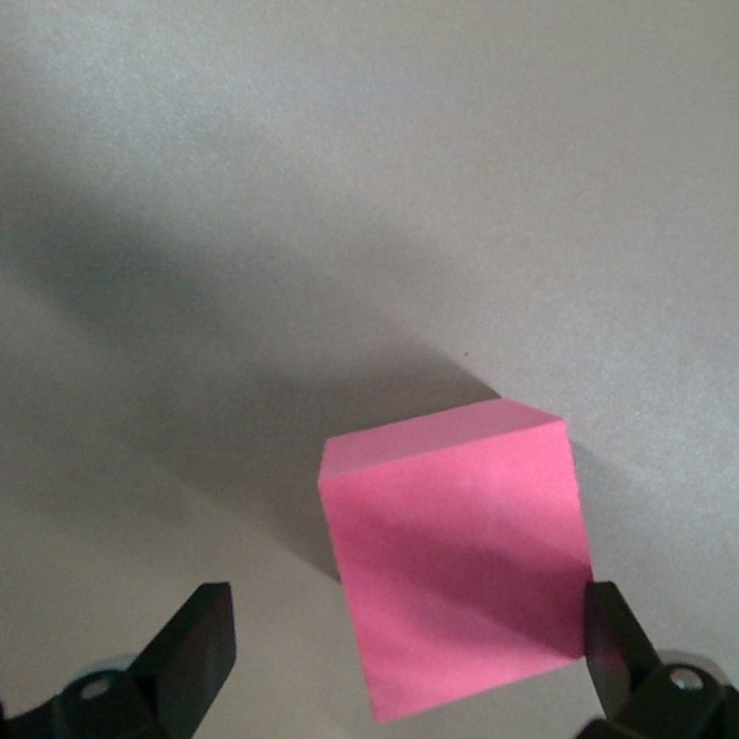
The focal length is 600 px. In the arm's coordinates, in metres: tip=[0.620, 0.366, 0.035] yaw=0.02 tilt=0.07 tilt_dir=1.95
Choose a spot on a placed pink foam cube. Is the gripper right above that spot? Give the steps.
Placed pink foam cube: pixel (453, 507)
Spot straight below the gripper: (409, 588)
Offset right in the image ≈ 0.013 m
Offset up in the image ≈ 0.029 m
Image right, in the arm's axes = (cos(yaw), sin(yaw)) = (cos(0.02), sin(0.02)) = (1.000, 0.020)
Image up, in the arm's axes = (-sin(yaw), cos(yaw)) = (-0.020, 1.000)
Move = offset right × image right + offset up × image up = 0.013 × (1.000, 0.020) + 0.029 × (-0.020, 1.000) = (0.012, 0.029) m
New position = tip + move = (0.620, 0.366) + (0.012, 0.029) = (0.632, 0.395) m
Distance to move = √(0.012² + 0.029²) = 0.031 m
Lined up (within 0.02 m)? 0.031 ≥ 0.02, so no
